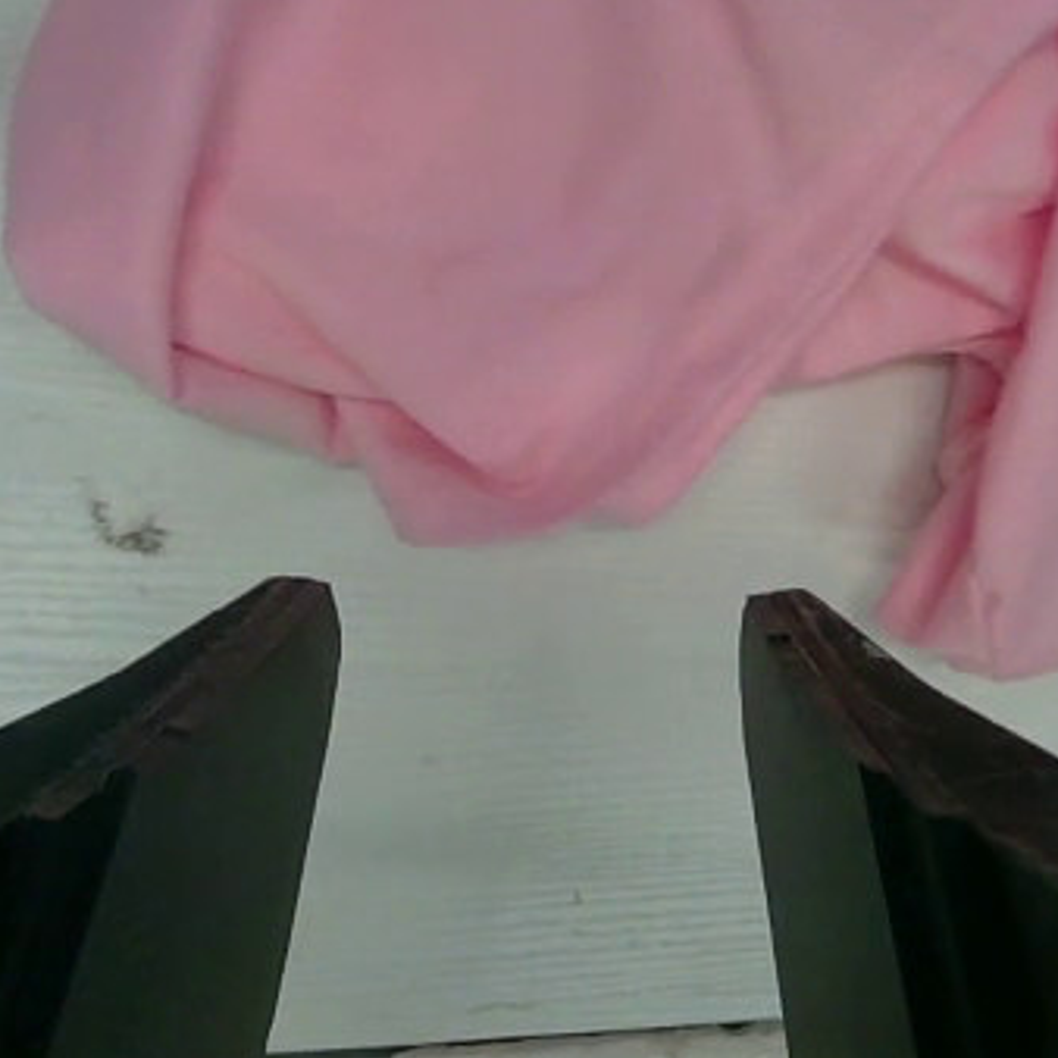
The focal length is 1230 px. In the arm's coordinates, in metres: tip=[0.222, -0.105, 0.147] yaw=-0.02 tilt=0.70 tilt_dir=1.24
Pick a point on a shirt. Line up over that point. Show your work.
Shirt: pixel (530, 370)
Going straight down, the gripper lands at: (430, 442)
Offset right in the image ≈ 0.021 m
Offset up in the image ≈ 0.013 m
Image right, in the arm's axes = (cos(yaw), sin(yaw)) = (cos(-0.02), sin(-0.02)) = (1.000, -0.020)
Image up, in the arm's axes = (-sin(yaw), cos(yaw)) = (0.020, 1.000)
Move = offset right × image right + offset up × image up = 0.021 × (1.000, -0.020) + 0.013 × (0.020, 1.000) = (0.021, 0.013) m
New position = tip + move = (0.222, -0.105) + (0.021, 0.013) = (0.243, -0.092) m
Distance to move = √(0.021² + 0.013²) = 0.025 m
Lined up before the move (within 0.02 m)? 0.025 ≥ 0.02, so no
